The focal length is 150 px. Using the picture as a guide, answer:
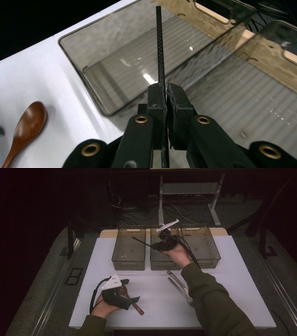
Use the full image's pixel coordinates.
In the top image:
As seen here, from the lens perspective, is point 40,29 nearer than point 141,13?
No

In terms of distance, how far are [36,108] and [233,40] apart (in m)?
0.330

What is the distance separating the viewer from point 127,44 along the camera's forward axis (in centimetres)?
31.2

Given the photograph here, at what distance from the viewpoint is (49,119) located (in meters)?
0.247

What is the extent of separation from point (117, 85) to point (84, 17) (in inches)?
11.63

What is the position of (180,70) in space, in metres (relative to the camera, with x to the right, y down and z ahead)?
(0.039, -0.016, 0.187)

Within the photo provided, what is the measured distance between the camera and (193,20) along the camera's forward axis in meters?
0.331

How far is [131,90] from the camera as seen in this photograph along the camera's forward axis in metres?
0.257

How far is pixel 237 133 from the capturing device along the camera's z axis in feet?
0.672

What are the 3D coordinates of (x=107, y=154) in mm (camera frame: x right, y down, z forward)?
(-15, 26, 57)

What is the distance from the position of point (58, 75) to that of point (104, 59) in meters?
0.094

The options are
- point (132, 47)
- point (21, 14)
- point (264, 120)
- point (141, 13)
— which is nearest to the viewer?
point (264, 120)

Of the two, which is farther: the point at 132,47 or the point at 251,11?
the point at 132,47

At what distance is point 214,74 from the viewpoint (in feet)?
0.838

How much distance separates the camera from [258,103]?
0.732 ft

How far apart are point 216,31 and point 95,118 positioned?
0.905 ft

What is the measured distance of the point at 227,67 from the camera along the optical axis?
0.858 feet
